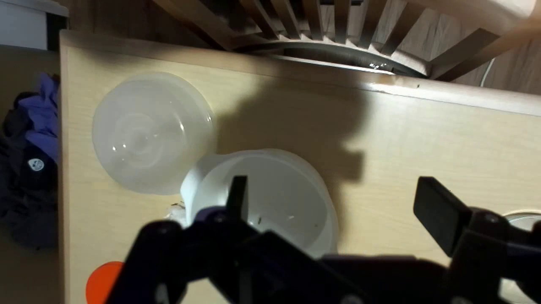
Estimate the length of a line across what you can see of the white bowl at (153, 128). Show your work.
Real span ≈ 18.7 cm
Edge pixels: (112, 177), (192, 86)
Span in the image = sqrt((192 - 112)^2 + (177 - 86)^2) = 121 px
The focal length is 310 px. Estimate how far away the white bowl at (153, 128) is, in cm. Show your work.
Distance = focal length * real span / span in the image = 310 * 18.7 / 121 = 47.9 cm
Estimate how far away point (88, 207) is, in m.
0.561
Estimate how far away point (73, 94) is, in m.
0.521
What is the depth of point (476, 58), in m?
0.417
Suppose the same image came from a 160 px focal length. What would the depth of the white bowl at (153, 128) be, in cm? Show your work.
Distance = focal length * real span / span in the image = 160 * 18.7 / 121 = 24.7 cm
